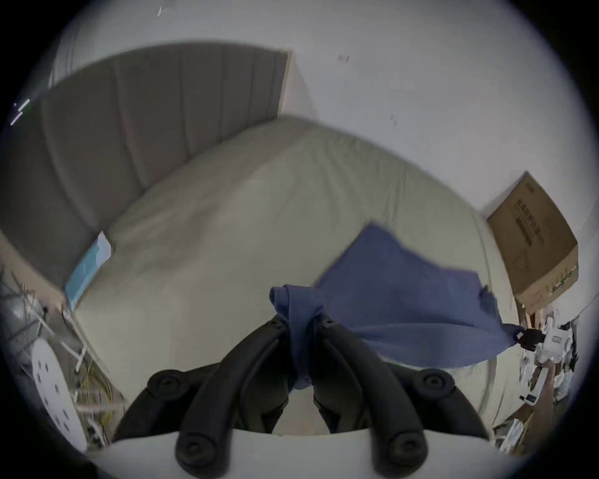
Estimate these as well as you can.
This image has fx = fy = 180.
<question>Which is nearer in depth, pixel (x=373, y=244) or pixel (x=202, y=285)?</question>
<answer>pixel (x=202, y=285)</answer>
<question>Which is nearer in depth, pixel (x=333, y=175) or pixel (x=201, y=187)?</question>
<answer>pixel (x=201, y=187)</answer>
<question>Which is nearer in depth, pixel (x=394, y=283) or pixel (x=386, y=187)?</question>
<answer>pixel (x=394, y=283)</answer>
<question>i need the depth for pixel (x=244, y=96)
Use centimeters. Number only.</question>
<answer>48.0</answer>
